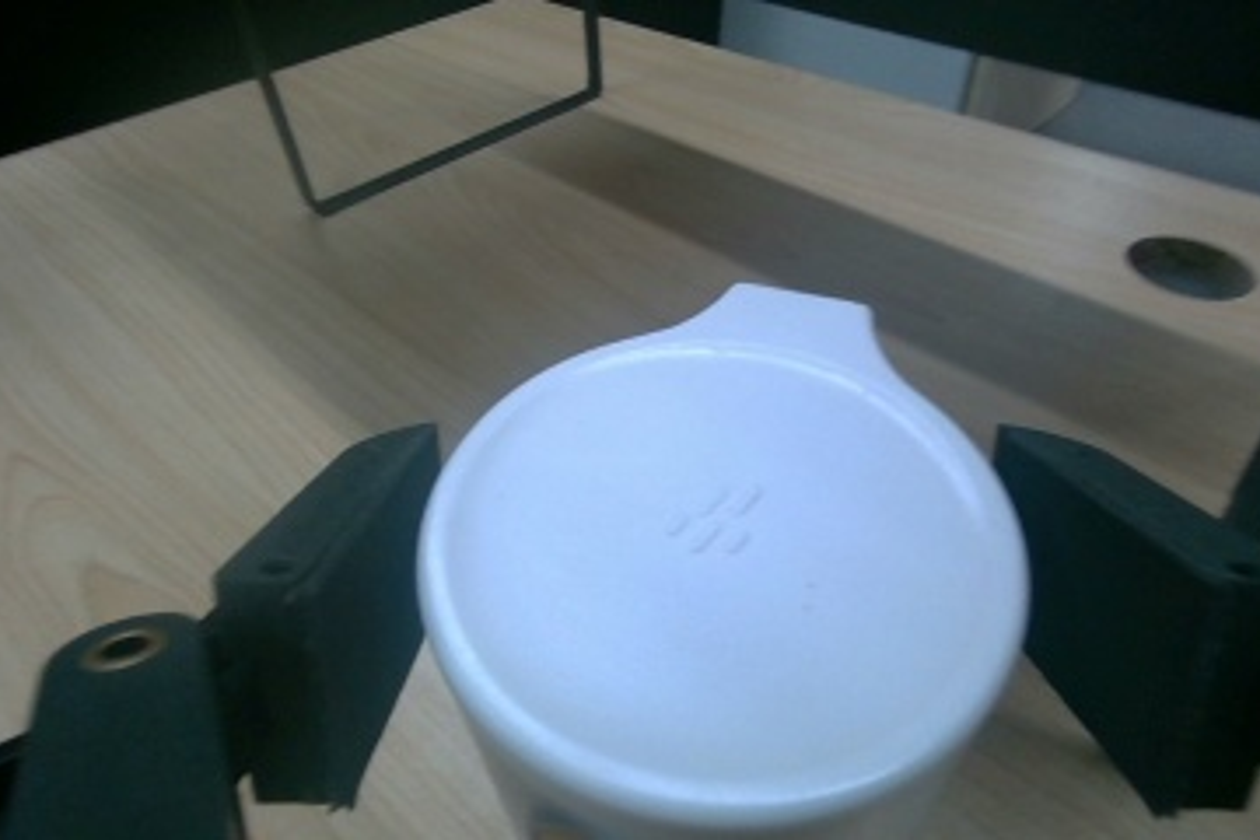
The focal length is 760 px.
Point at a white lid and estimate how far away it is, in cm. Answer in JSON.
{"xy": [719, 561], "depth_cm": 7.4}
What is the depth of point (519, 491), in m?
0.080
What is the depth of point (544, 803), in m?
0.066
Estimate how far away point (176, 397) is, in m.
0.357
